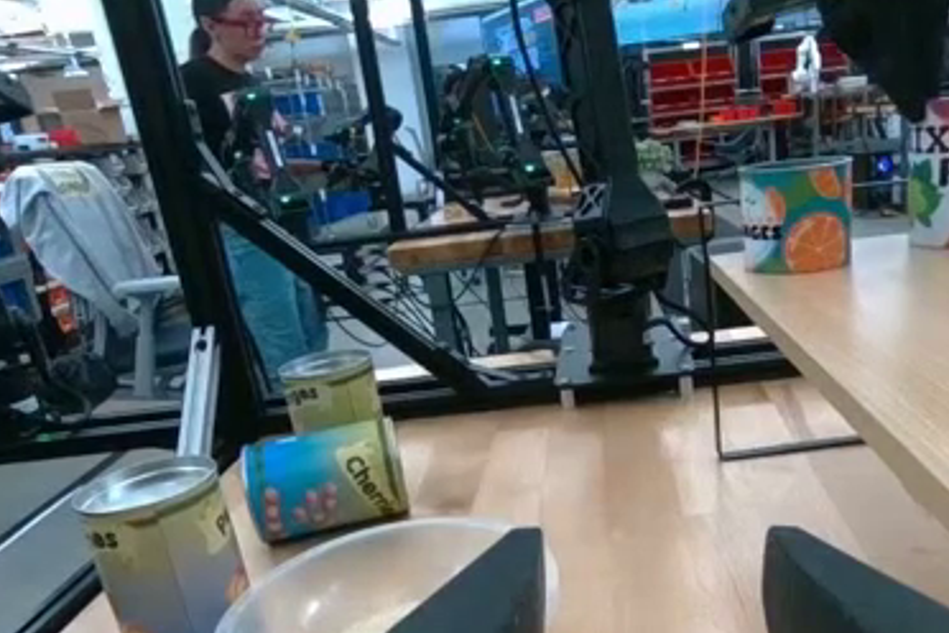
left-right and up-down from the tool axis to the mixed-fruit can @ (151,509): left by 8.6 inches, then down by 4.6 inches
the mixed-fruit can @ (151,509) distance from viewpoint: 15.4 inches
